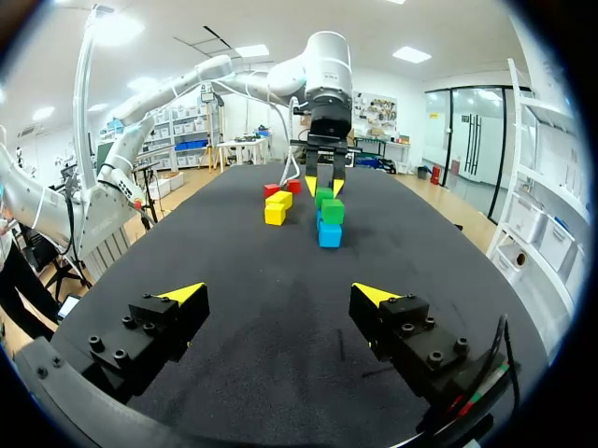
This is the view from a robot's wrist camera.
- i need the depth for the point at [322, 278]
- From where the picture was taken, the point at [322, 278] is about 23.4 cm away.
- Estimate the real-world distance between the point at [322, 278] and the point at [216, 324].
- Going straight from the point at [322, 278] to the point at [216, 324] covers 13.6 cm.
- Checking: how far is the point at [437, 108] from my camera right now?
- The estimated depth of the point at [437, 108] from the camera is 312.2 cm.
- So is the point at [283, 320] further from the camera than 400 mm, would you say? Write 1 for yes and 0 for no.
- 0
